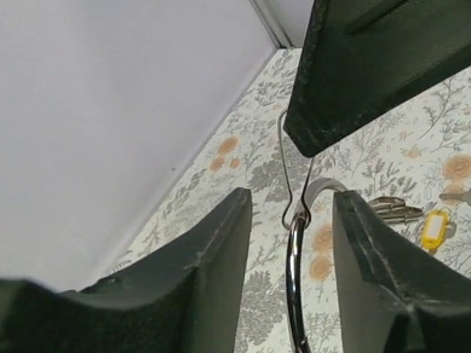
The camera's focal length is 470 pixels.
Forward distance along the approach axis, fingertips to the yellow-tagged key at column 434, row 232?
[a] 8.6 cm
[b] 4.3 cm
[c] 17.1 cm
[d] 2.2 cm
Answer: [c]
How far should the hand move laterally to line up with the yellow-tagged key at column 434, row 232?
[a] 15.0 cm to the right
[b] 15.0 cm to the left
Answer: [a]
